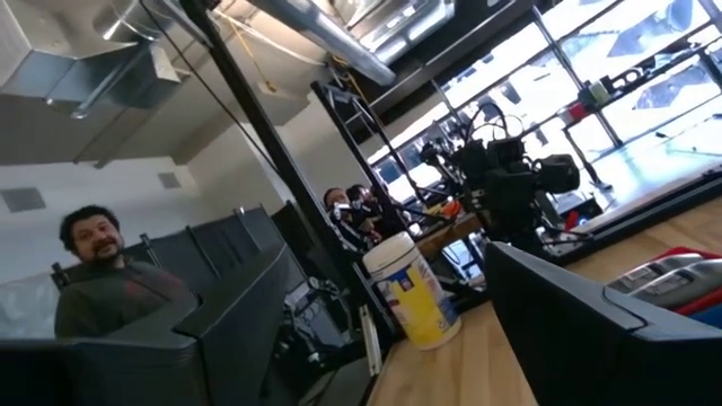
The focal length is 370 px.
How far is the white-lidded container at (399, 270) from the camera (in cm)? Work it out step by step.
Actual size ~ 22.0 cm
Opposite edges: (382, 241), (443, 343)
Size in pixels = sqrt((443 - 382)**2 + (343 - 241)**2) = 119 px
Depth = focal length * actual size / size in pixels = 370 * 22.0 / 119 = 68.4 cm
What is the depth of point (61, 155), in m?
3.13
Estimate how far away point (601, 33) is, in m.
4.05
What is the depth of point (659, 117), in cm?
392.8
